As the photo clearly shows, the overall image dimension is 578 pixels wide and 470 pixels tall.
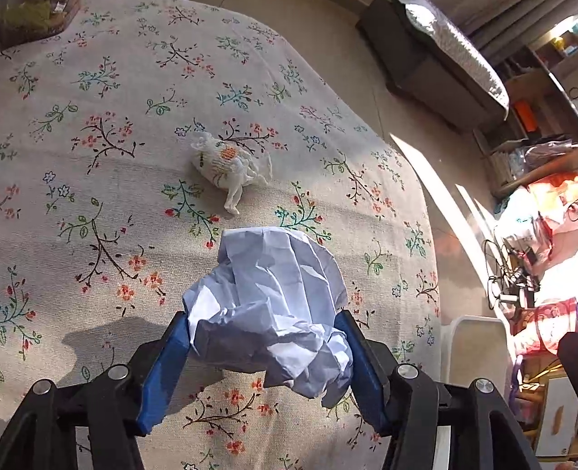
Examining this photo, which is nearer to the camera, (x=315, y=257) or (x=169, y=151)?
(x=315, y=257)

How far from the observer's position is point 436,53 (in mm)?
730

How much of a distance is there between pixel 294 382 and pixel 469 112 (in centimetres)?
133.9

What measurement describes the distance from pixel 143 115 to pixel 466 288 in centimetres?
93.8

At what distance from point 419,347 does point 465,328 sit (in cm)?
14.4

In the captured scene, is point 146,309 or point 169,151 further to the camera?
point 169,151

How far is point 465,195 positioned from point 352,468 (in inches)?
42.98

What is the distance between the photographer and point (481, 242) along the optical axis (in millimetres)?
914

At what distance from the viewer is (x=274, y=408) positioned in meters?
0.152

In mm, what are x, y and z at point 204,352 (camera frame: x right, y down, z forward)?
(-31, 44, 96)

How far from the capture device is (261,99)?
23.5 centimetres

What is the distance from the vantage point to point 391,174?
282 mm

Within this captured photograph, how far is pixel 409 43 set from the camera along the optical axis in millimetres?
792

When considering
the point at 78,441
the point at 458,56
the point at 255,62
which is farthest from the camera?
the point at 458,56

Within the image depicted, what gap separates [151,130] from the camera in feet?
0.583

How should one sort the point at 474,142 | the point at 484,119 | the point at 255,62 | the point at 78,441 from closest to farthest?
1. the point at 78,441
2. the point at 255,62
3. the point at 484,119
4. the point at 474,142

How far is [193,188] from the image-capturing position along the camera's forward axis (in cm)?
18.0

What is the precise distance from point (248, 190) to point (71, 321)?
146mm

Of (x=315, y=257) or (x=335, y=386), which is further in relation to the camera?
(x=315, y=257)

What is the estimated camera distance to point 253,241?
11.7 cm

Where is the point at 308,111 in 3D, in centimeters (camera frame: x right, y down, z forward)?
(2.3, -13.4, 28.3)

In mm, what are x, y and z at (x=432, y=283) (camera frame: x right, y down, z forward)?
(141, 45, 244)
